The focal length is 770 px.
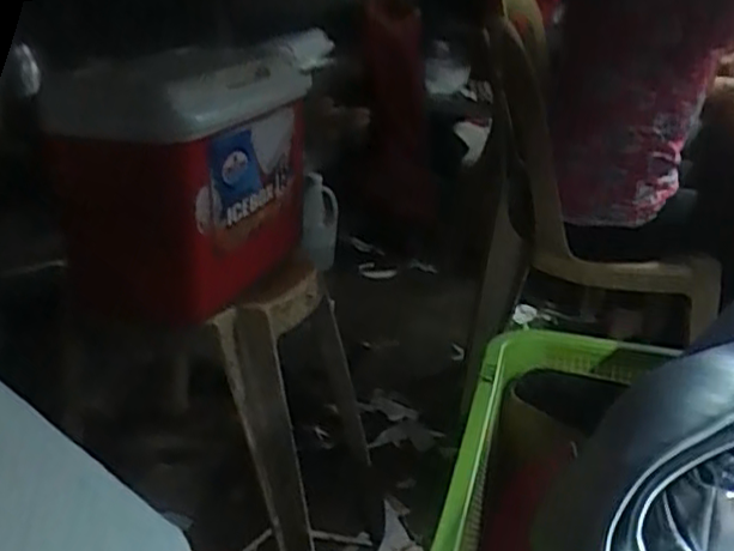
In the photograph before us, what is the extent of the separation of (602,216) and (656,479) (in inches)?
37.34

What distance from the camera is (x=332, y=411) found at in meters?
1.360

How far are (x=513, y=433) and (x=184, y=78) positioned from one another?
0.578 m

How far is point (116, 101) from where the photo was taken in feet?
2.862

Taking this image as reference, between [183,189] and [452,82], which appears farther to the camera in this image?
[452,82]

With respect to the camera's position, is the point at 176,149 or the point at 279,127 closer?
the point at 176,149

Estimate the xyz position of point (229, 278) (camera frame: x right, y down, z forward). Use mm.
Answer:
(-175, 4, 978)

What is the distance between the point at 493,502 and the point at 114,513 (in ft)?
1.026

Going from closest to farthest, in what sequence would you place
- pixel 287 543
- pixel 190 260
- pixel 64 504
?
pixel 64 504
pixel 190 260
pixel 287 543

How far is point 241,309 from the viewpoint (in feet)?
3.275

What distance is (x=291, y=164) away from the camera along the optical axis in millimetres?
1059

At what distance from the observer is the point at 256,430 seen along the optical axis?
3.417 ft

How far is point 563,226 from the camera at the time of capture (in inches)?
46.14

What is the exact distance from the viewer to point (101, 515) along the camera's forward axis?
0.308 meters

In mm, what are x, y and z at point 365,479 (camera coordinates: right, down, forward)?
(-2, 339, 1276)

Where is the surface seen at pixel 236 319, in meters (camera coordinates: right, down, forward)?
(-0.171, 0.057, 1.004)

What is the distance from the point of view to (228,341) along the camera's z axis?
39.67 inches

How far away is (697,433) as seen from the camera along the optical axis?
1.031 feet

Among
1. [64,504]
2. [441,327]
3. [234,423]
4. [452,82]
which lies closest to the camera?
[64,504]

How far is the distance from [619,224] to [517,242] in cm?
16.9

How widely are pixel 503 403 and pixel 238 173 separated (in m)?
0.535

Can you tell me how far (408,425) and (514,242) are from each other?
1.263ft

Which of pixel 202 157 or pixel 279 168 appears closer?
pixel 202 157
